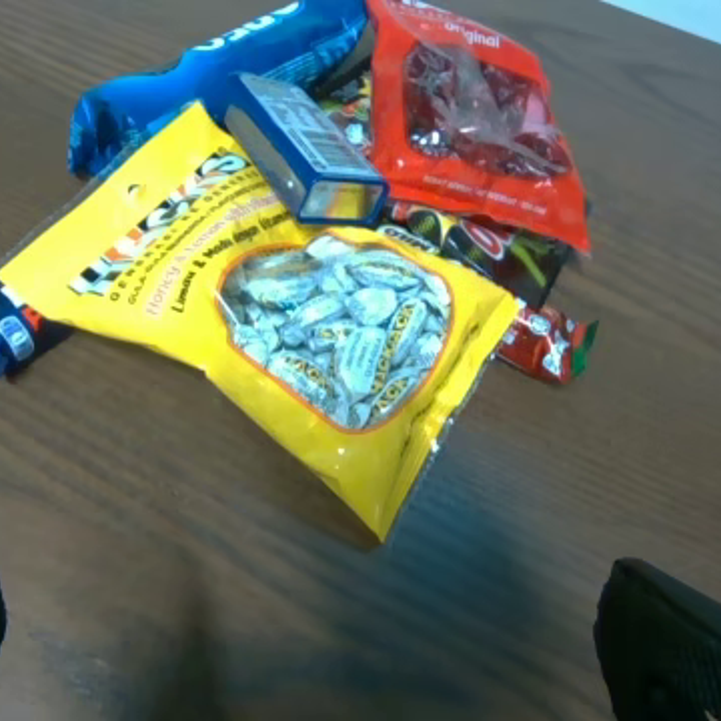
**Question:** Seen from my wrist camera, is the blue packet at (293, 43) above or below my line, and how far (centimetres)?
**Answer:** up by 7.2

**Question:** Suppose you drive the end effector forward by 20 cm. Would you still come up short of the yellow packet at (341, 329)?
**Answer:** no

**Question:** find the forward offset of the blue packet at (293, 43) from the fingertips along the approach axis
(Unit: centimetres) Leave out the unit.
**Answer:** 26.7

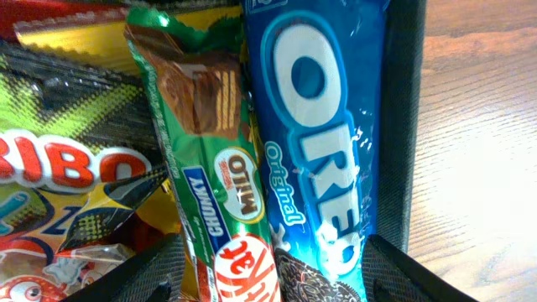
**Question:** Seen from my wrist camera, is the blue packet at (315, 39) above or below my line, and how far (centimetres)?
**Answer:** up by 6.7

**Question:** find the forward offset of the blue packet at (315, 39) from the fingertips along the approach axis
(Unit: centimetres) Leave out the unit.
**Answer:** 1.2

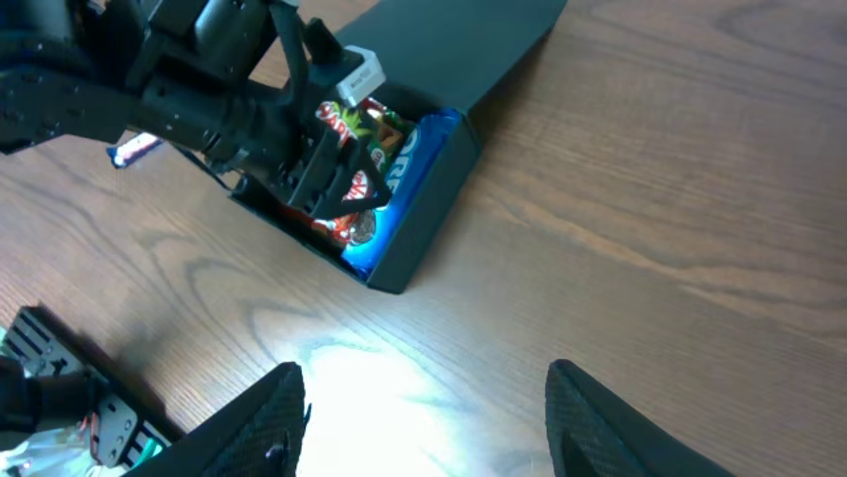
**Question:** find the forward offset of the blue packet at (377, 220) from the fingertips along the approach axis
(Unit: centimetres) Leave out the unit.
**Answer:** 29.7

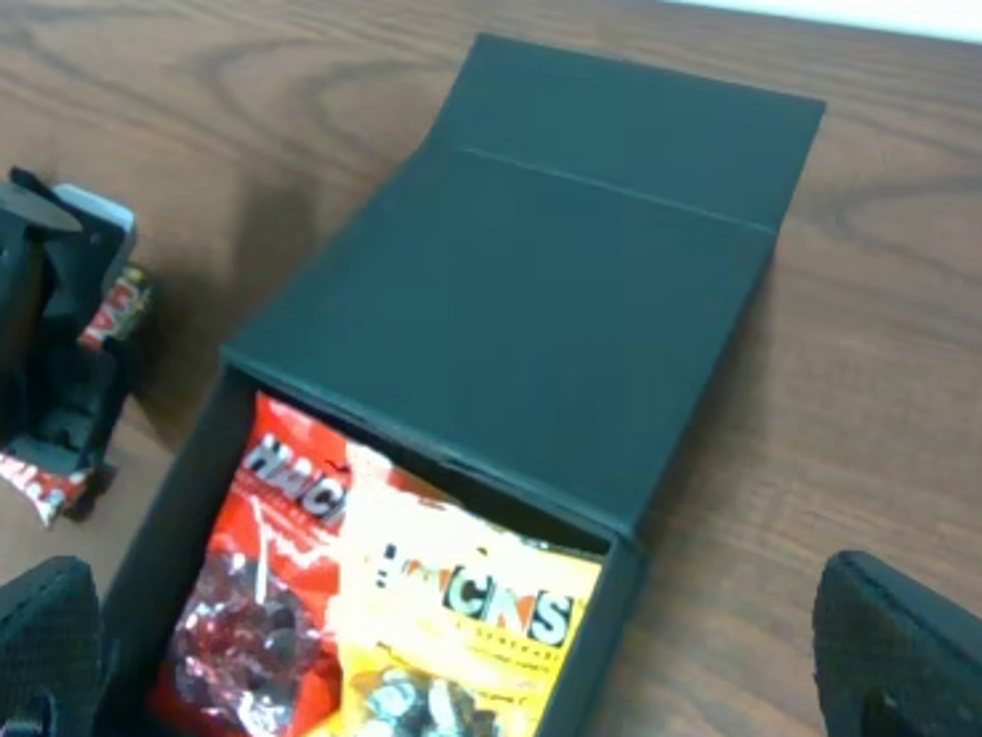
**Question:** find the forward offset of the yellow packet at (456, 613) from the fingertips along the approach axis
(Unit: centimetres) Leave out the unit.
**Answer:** 19.8

